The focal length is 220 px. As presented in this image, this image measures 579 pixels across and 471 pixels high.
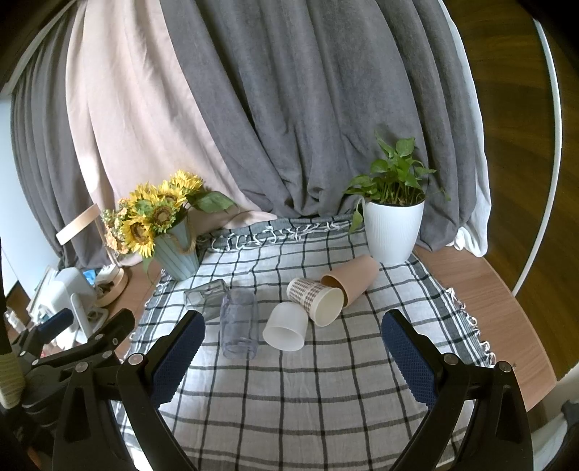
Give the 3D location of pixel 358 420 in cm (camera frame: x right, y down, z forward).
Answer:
(9.0, 23.2, 22.8)

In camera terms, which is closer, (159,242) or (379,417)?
(379,417)

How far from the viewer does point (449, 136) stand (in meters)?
0.319

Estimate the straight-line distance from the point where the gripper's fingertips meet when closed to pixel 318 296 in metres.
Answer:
0.233

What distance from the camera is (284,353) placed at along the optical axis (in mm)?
343

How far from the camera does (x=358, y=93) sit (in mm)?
403

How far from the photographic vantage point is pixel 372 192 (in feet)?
1.295

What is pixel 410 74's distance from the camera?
0.314 metres

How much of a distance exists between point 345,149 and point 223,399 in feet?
2.029

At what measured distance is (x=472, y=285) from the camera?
367 millimetres

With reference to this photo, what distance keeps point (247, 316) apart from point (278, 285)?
5.58 inches

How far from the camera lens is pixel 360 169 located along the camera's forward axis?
571mm

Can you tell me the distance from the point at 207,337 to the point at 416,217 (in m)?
0.477

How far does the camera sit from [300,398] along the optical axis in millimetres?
273

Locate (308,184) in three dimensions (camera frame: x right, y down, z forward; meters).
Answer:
(0.040, -0.166, 0.555)

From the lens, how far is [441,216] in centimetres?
45.0

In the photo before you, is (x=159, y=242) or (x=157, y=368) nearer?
(x=157, y=368)

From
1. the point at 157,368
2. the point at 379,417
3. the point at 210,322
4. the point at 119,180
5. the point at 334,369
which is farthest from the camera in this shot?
the point at 119,180

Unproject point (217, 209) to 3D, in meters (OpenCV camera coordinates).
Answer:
(-0.187, -0.099, 0.529)

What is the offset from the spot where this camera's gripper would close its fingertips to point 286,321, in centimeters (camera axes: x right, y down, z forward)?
(-1.0, 7.4, 19.7)

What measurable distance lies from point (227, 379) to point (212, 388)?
31 mm

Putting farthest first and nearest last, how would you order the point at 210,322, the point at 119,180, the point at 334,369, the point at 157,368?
the point at 119,180, the point at 210,322, the point at 334,369, the point at 157,368

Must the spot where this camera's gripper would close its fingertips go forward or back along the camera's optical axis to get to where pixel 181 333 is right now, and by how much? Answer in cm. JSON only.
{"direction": "back", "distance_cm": 4.5}

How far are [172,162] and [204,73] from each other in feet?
0.856

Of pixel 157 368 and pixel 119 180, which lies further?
pixel 119 180

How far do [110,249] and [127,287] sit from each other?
18.6 cm

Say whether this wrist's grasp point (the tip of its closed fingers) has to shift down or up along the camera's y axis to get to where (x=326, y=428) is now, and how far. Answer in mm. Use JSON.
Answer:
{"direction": "down", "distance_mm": 205}
